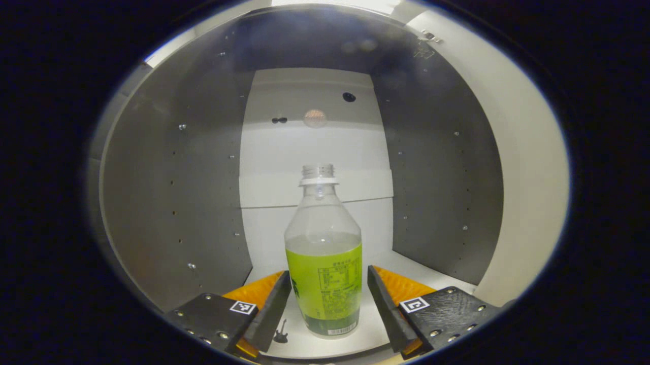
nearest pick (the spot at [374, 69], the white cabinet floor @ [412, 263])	the white cabinet floor @ [412, 263]
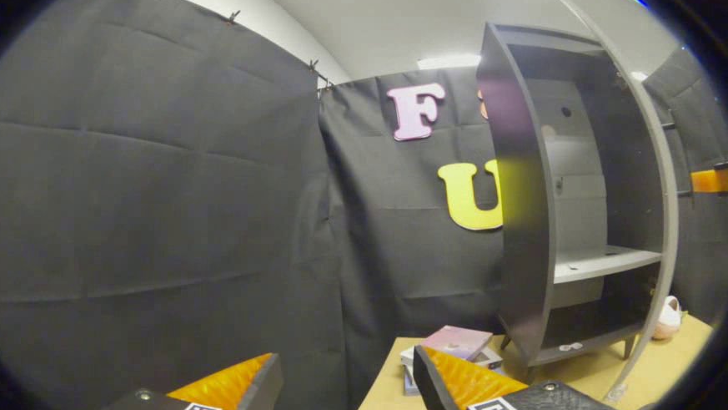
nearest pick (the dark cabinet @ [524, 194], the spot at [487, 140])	the dark cabinet @ [524, 194]
